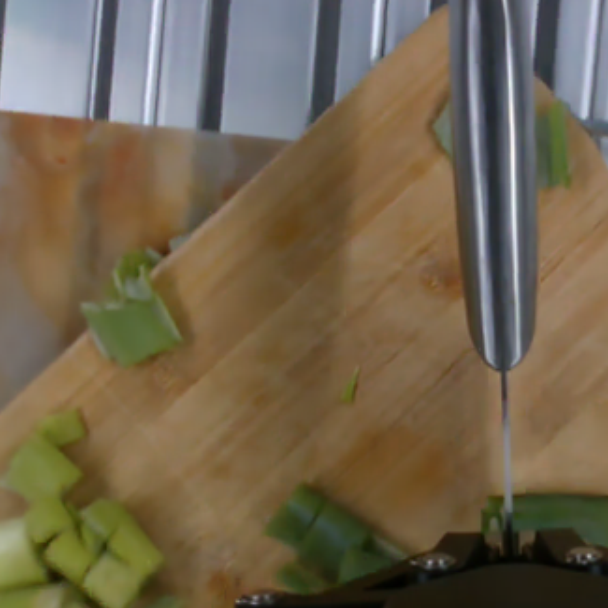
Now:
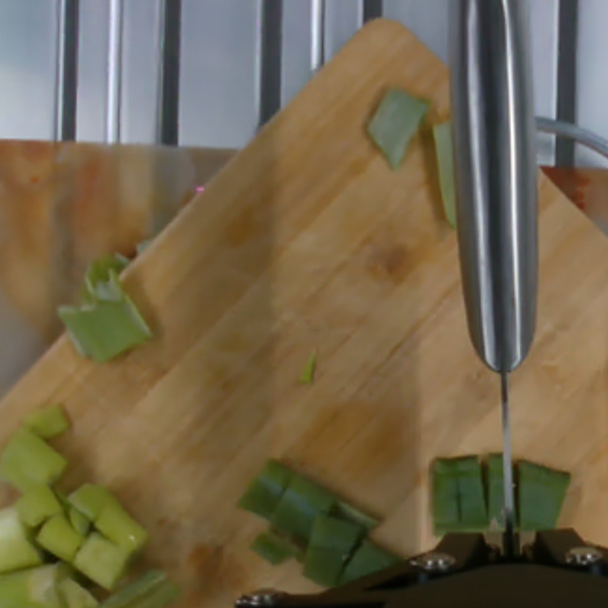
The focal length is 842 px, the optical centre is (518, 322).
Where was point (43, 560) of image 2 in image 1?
[49, 578]
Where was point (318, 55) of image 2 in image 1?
[379, 43]
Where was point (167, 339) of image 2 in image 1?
[198, 345]
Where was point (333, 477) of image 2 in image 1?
[370, 507]
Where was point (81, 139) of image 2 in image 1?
[115, 118]
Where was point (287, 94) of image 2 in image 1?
[343, 84]
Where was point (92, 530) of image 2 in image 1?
[104, 549]
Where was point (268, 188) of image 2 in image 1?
[318, 186]
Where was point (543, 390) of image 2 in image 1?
[603, 426]
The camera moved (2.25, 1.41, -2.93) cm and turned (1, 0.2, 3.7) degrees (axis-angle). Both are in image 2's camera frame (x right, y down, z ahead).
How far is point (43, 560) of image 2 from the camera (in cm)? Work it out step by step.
Same point in image 1: (49, 578)
Lens distortion: small
Corrected for the turn = (49, 578) rotated by (-1, -0.2, -3.7) degrees = (61, 625)
Disparity in y = 625 − 560 = 65 px
Pixels from centre = 625 − 322 = 303 px
Depth = (focal length × move down − pixels from centre × move ahead) ÷ disparity = (842 × 1.41 − 303 × (-2.93)) ÷ 65 = (1187.22 − (-887.79)) ÷ 65 = 2075.01 ÷ 65 = 31.9 cm
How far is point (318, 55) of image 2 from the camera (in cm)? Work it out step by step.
Same point in image 1: (379, 43)
Lens distortion: small
Corrected for the turn = (379, 43) rotated by (-1, -0.2, -3.7) degrees = (360, 69)
Disparity in x = 360 − 318 = 42 px
Pixels from centre = 360 − 518 = -158 px
Depth = (focal length × move right − pixels from centre × move ahead) ÷ disparity = (842 × 2.25 − (-158) × (-2.93)) ÷ 42 = (1894.5 − 462.94) ÷ 42 = 1431.56 ÷ 42 = 34.1 cm
